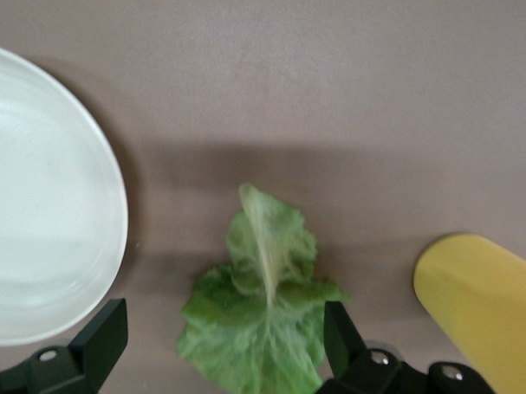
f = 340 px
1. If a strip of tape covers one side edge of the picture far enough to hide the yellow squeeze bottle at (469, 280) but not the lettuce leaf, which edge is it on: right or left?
Right
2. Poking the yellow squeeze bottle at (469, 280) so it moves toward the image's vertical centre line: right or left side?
Right
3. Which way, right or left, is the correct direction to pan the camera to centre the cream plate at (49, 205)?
Left
